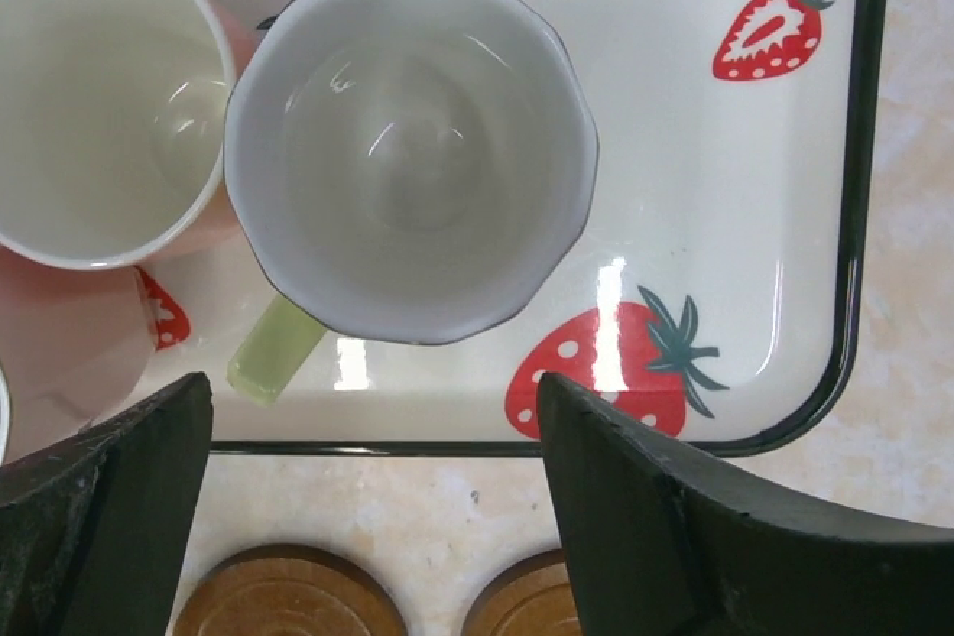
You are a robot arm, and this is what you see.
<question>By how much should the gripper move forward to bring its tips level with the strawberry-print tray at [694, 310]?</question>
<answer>7.5 centimetres</answer>
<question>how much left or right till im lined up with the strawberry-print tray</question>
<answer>Right by 12.5 centimetres</answer>
